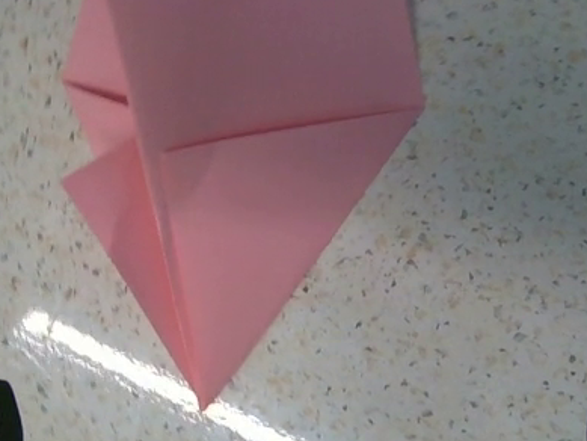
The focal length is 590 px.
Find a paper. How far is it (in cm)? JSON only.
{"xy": [243, 79], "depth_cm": 19.8}
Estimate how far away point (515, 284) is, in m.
0.197
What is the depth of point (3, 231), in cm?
23.1
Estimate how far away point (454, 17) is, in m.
0.203
